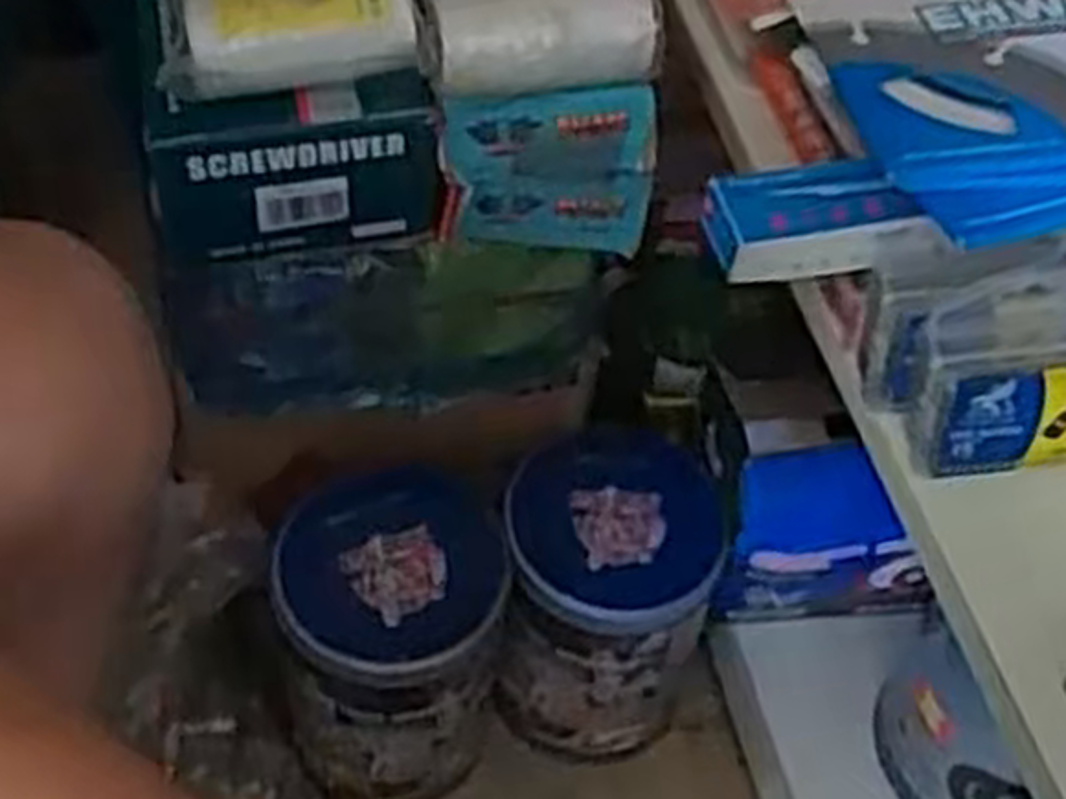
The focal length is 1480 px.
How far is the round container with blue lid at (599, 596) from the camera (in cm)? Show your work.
Endpoints: (611, 431), (611, 760)
Real size: about 17.9 cm
Apparent size = 760 - 431 = 329 px
Depth = focal length * real size / apparent size = 1480 * 17.9 / 329 = 80.5 cm
